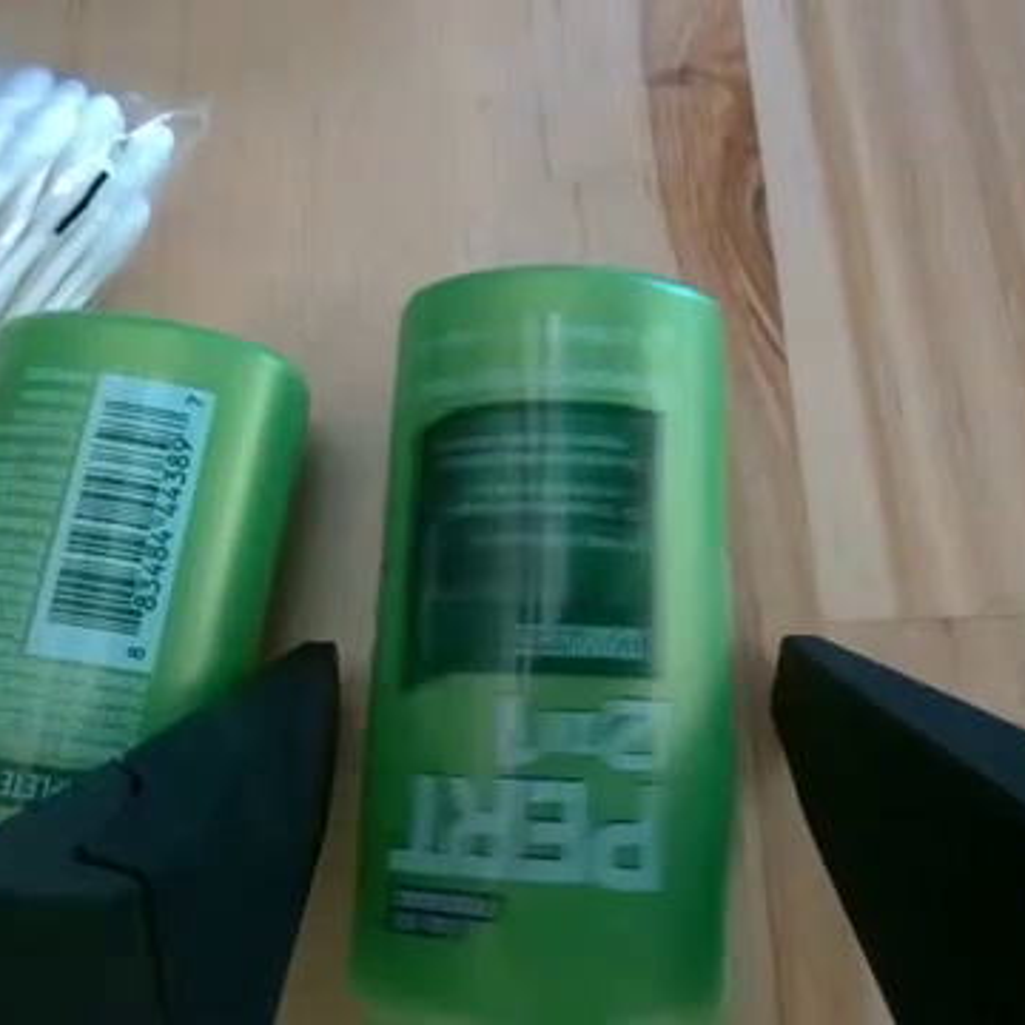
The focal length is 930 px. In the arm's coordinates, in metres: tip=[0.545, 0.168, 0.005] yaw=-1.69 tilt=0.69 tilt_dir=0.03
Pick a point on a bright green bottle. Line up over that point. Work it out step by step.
Bright green bottle: at (548, 778)
Where the gripper would land: (580, 670)
Error right in the image ≈ -0.002 m
Error up in the image ≈ -0.013 m
Image right, in the arm's axes = (cos(yaw), sin(yaw)) = (cos(-1.69), sin(-1.69)) = (-0.119, -0.993)
Image up, in the arm's axes = (-sin(yaw), cos(yaw)) = (0.993, -0.119)
Move = error right · image right + error up · image up = -0.002 · (-0.119, -0.993) + (-0.013) · (0.993, -0.119) = (-0.013, 0.004) m
Goal = tip + move = (0.545, 0.168) + (-0.013, 0.004) = (0.532, 0.172) m
Length of the move = √((-0.013)² + 0.004²) = 0.014 m
Lined up before moving (within 0.02 m)? 0.014 < 0.02, so yes
